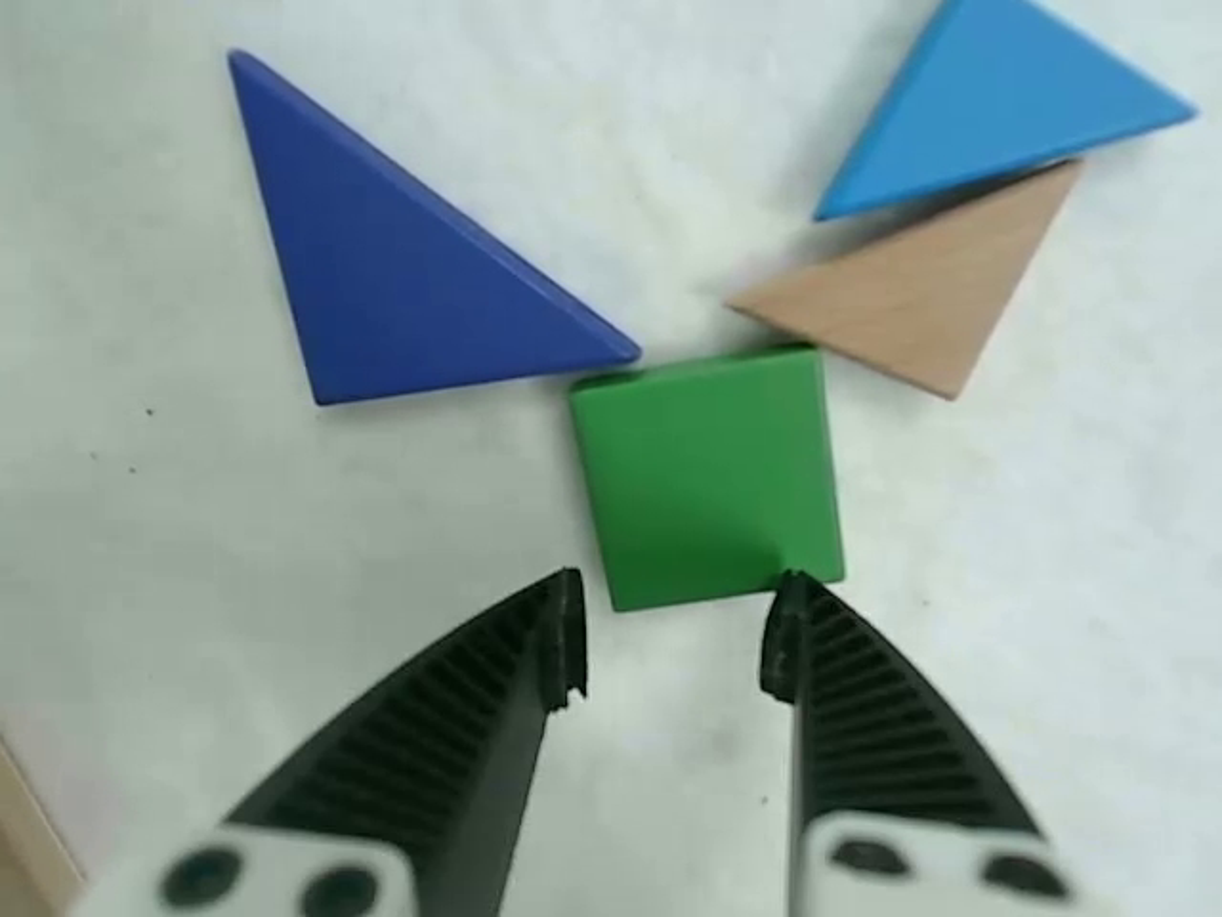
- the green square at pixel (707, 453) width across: 35 mm.
